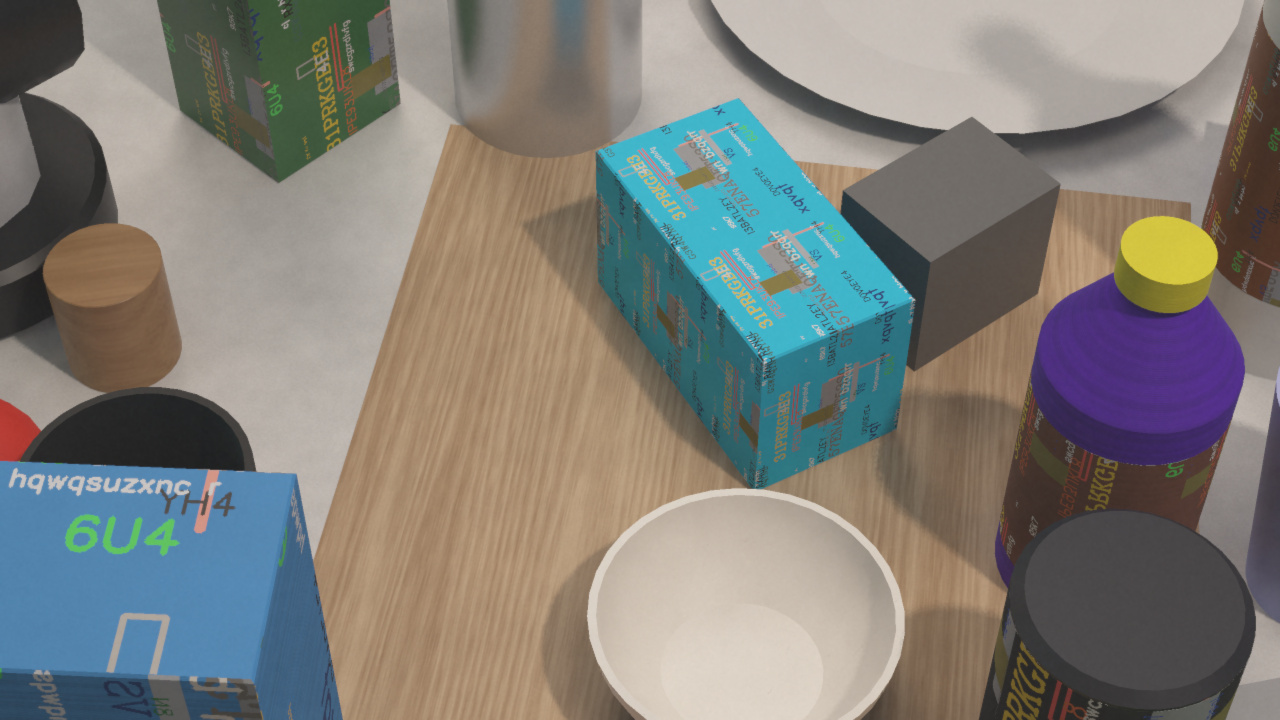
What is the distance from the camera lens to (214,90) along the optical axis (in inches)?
36.03

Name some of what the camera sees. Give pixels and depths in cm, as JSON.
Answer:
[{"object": "cylinder", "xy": [113, 307], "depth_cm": 80.7}, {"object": "bottle", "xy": [1126, 392], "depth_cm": 68.1}]

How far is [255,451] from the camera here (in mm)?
823

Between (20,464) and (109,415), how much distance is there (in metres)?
0.18

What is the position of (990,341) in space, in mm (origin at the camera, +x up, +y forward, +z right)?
(7, 862, 141)

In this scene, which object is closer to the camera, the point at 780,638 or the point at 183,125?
the point at 780,638

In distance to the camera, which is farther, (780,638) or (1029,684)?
(780,638)

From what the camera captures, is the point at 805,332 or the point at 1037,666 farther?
the point at 805,332

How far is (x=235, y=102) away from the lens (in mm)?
907

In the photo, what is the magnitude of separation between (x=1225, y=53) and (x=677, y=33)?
25.2cm

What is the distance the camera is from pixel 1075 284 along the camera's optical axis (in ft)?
2.90

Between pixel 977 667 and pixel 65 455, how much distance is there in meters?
0.33

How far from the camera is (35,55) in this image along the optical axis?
806 millimetres

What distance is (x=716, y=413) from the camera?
814 mm

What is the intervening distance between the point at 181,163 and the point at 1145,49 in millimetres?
433

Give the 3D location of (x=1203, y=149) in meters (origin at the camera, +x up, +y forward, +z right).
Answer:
(0.092, 0.938, 0.248)

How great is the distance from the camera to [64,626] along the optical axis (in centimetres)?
51.7

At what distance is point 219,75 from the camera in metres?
0.90
